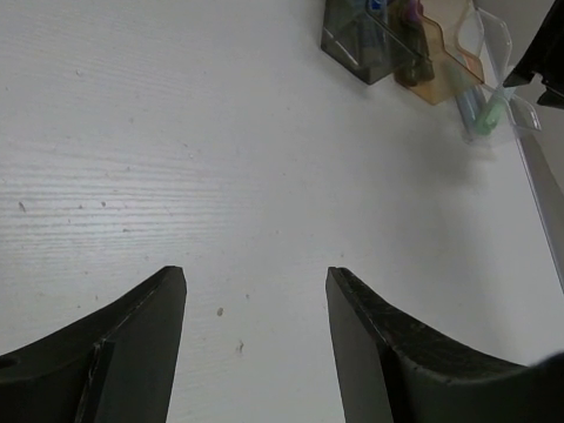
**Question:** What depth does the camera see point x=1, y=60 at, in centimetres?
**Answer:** About 25.4 centimetres.

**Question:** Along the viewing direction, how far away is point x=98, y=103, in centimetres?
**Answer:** 28.4 centimetres from the camera.

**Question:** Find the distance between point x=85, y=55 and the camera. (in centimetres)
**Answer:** I'd say 28.8 centimetres.

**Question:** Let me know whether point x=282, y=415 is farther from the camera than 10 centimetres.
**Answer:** Yes

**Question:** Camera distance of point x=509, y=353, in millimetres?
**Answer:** 507 millimetres from the camera.

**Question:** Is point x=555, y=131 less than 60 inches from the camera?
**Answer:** Yes

